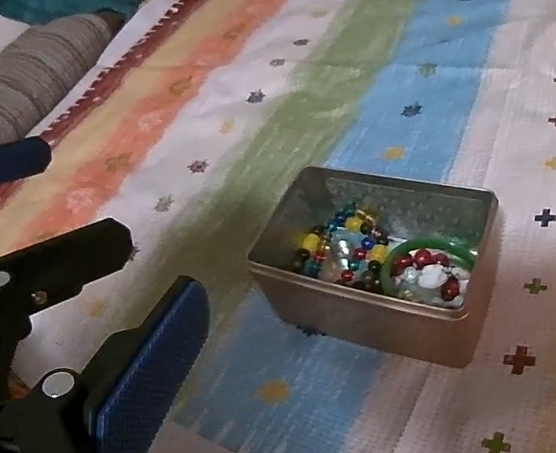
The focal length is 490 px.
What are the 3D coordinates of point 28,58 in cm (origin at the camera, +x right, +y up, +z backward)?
(-45.3, 26.2, -73.2)

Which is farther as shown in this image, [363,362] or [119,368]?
[363,362]

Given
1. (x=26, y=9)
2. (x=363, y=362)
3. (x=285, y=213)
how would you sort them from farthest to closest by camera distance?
1. (x=26, y=9)
2. (x=285, y=213)
3. (x=363, y=362)

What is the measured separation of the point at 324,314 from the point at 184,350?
0.205 m

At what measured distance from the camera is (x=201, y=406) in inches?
12.35

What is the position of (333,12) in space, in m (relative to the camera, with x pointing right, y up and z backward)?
(0.068, 0.289, -0.610)

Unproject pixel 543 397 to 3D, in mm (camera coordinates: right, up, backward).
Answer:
(145, -105, -238)

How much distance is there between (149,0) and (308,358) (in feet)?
2.513

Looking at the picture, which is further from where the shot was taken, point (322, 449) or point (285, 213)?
point (285, 213)

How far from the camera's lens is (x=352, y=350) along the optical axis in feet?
1.020

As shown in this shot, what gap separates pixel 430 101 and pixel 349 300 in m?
0.256

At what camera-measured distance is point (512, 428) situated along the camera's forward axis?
0.766ft

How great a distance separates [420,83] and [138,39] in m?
0.534

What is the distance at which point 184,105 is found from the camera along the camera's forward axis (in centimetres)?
57.3

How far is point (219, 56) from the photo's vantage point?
629 millimetres

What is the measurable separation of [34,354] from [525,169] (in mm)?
457

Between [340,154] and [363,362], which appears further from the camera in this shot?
[340,154]

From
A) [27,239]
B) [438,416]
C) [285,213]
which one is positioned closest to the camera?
[438,416]

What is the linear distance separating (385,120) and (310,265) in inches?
6.82

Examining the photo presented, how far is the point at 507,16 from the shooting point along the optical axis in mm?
480

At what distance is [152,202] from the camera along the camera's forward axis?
0.472 metres

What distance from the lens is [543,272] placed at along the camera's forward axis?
0.945 ft

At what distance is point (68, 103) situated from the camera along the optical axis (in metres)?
0.708
